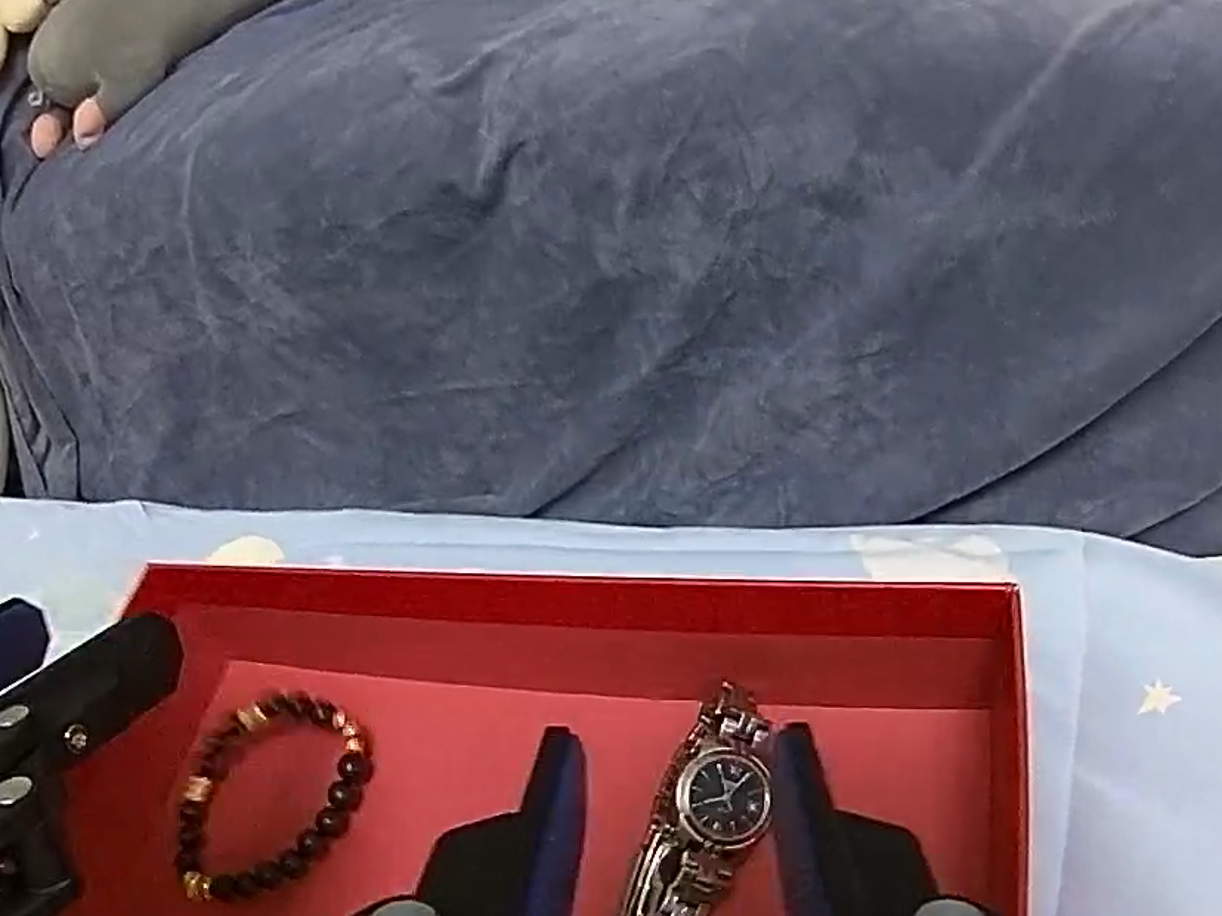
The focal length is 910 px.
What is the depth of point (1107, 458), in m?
0.614
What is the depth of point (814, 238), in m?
0.611
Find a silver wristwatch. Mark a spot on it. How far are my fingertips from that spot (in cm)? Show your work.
Where the fingertips would meet: at (682, 765), depth ~ 12.9 cm
Silver wristwatch: at (711, 810), depth ~ 20.0 cm
Forward = object depth - fingertip depth = 20.0 - 12.9 = 7.1 cm
Right of the fingertips ~ 0.7 cm
Down from the fingertips ~ 3.1 cm
Straight-line distance = sqrt(forward**2 + right**2 + down**2) = sqrt(7.1**2 + 0.7**2 + 3.1**2) = 7.8 cm
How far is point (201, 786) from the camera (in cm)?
23.9
